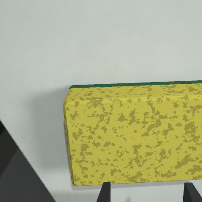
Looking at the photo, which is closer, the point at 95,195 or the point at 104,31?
the point at 104,31

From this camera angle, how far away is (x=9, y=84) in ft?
0.629

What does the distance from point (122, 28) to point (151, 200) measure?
0.152 metres

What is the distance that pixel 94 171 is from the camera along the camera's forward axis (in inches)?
7.02

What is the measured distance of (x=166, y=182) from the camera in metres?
0.221

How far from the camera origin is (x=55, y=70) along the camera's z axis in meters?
0.187

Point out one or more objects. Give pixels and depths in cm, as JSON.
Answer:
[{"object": "sponge", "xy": [141, 132], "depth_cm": 16.6}]

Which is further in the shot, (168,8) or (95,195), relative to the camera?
(95,195)

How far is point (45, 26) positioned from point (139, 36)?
64mm

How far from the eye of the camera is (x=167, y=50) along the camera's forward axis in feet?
0.586

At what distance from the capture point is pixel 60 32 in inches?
6.95

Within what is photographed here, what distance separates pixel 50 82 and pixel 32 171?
774 mm

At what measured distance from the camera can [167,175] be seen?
7.02 inches

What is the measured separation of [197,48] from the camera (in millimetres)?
177

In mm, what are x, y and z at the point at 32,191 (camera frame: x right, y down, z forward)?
(-218, 287, 845)

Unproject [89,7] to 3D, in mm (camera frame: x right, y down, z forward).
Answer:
(-7, -61, 170)
